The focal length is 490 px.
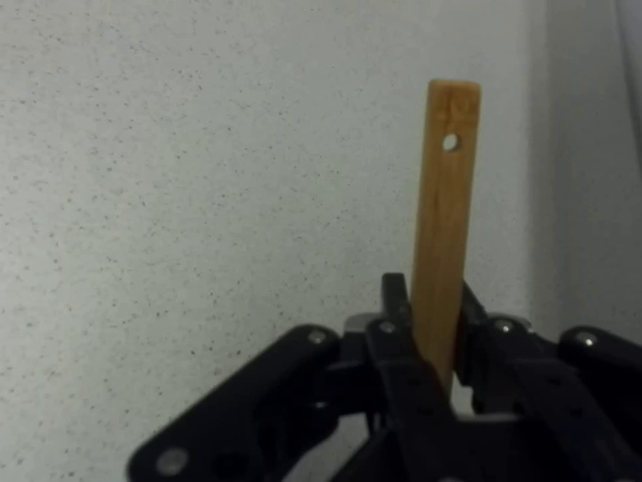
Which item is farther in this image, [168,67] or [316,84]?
[316,84]

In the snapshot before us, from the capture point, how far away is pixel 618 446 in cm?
7.7

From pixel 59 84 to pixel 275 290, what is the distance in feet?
0.59

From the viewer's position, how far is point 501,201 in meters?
0.50

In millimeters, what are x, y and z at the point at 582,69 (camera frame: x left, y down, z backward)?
(-324, -212, -605)

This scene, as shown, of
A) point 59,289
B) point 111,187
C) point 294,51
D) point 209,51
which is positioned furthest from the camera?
point 294,51

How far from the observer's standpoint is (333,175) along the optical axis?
1.273ft

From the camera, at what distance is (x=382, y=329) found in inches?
4.96

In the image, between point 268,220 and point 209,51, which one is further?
point 209,51

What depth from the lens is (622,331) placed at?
17.40 inches

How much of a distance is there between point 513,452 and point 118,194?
0.862 feet

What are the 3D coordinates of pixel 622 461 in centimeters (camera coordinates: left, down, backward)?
(-4.5, 3.3, -7.4)

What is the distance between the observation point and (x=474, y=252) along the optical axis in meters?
0.45

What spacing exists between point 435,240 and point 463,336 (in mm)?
28

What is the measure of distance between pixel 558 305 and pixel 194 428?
0.46 m

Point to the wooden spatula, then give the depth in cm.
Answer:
(447, 201), 13.0 cm

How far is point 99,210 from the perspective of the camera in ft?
0.92

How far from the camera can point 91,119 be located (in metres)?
0.30
